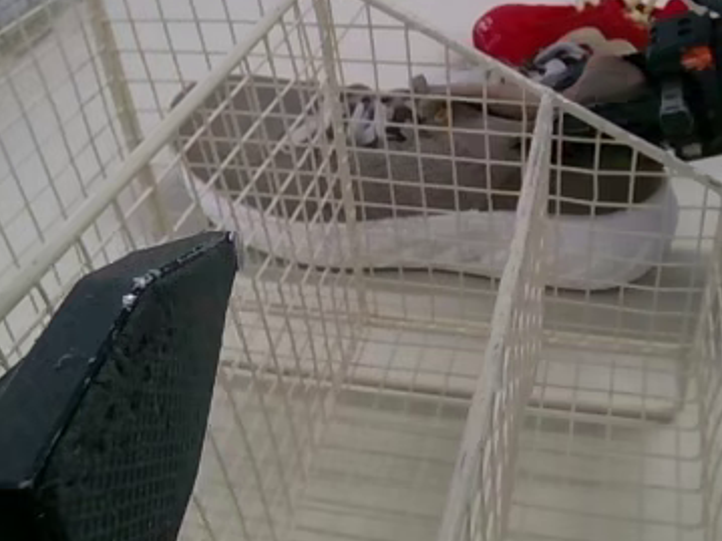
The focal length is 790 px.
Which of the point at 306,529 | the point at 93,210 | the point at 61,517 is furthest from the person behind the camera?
the point at 306,529

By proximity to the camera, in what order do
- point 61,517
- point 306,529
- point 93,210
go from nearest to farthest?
point 61,517, point 93,210, point 306,529

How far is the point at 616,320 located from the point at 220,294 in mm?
310

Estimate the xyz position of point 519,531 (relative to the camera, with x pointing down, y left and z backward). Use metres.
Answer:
(0.097, -0.060, -0.300)

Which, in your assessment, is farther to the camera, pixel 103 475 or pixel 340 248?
pixel 340 248

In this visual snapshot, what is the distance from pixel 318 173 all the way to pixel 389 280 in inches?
3.99

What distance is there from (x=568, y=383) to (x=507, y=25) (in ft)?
0.979

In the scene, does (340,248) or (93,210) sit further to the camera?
(340,248)

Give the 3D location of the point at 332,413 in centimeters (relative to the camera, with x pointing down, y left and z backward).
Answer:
(6.1, 1.1, -35.0)

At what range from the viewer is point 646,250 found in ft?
1.213

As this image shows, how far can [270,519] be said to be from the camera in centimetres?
31.1

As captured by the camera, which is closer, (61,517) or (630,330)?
(61,517)

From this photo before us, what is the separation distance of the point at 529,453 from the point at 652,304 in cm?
10.7

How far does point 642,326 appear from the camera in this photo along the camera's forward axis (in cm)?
36.7

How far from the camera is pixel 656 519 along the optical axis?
295 millimetres

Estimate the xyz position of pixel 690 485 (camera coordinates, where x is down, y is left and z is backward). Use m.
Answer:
(0.084, -0.128, -0.303)

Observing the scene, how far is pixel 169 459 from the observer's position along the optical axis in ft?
0.262

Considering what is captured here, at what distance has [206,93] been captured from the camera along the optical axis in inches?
7.87

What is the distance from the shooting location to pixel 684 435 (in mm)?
321

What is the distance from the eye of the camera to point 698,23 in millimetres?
323

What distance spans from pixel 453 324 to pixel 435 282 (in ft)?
0.102

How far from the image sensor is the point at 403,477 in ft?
1.059
